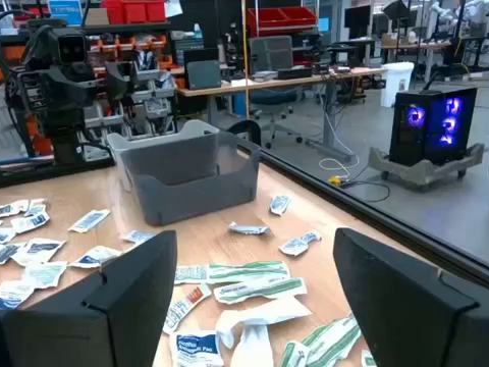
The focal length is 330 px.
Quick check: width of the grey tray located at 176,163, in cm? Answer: ~18.6 cm.
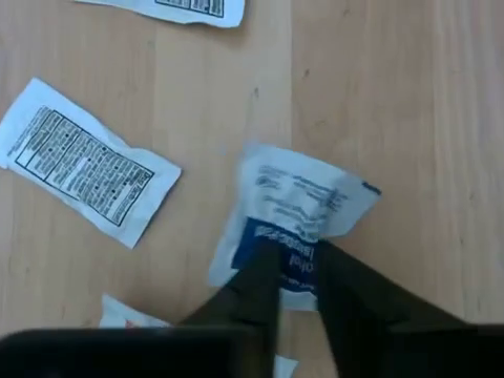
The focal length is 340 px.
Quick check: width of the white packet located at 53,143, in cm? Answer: ~2.3 cm.
